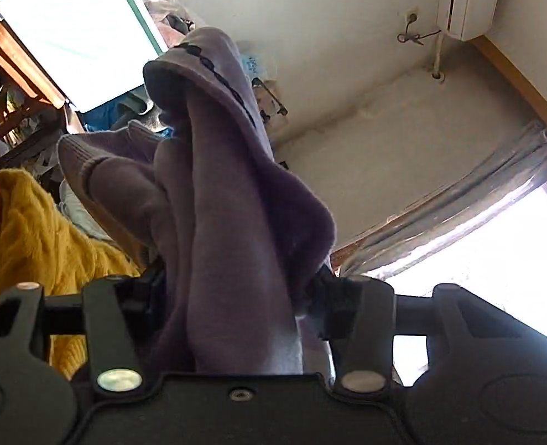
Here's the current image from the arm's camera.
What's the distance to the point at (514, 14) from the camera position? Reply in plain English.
Roughly 1.85 meters from the viewpoint.
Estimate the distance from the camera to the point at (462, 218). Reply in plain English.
It's about 1.89 meters away.
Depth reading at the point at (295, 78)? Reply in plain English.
Close to 2.00 meters.
